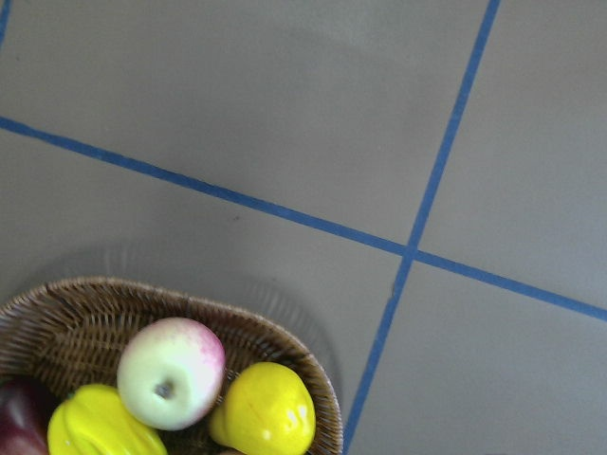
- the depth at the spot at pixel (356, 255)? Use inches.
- 15.7 in
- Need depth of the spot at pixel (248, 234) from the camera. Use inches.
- 15.4 in
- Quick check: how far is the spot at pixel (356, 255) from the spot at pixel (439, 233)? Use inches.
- 3.1 in
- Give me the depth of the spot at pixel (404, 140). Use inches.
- 15.6 in
